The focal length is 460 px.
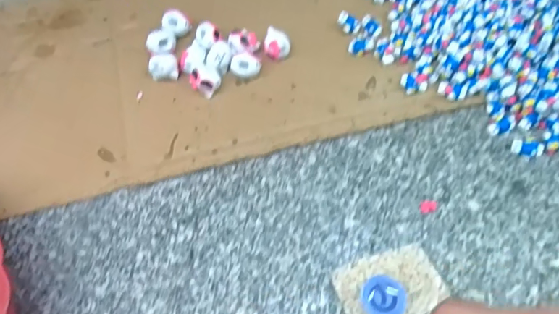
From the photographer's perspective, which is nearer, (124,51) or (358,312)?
(358,312)

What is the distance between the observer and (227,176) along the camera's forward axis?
0.378 meters

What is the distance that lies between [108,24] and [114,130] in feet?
0.404

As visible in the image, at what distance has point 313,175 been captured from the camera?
375 millimetres

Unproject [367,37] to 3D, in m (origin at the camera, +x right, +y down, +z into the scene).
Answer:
(0.080, -0.108, 0.410)

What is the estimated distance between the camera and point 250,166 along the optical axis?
0.381m

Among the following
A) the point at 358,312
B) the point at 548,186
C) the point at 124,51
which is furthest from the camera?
the point at 124,51

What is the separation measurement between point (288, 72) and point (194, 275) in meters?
0.190

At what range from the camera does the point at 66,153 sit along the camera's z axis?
1.267ft

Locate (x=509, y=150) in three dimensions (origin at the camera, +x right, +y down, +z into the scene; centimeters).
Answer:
(18.8, -0.6, 37.4)

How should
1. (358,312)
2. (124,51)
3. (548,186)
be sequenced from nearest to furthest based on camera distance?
(358,312) < (548,186) < (124,51)

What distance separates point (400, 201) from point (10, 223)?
0.312 m

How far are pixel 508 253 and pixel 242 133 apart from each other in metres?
0.224

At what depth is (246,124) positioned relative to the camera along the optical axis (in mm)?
387

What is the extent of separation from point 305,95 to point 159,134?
13.0cm

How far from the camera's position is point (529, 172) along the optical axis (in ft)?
1.200

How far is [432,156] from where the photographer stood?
1.233 ft

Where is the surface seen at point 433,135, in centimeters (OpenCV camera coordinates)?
(12.9, -1.8, 38.3)

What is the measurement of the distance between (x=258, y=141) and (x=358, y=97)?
95 mm

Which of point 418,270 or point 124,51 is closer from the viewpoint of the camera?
point 418,270

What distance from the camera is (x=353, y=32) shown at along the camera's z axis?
41.7cm

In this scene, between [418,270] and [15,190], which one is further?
[15,190]

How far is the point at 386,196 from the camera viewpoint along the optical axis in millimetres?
364
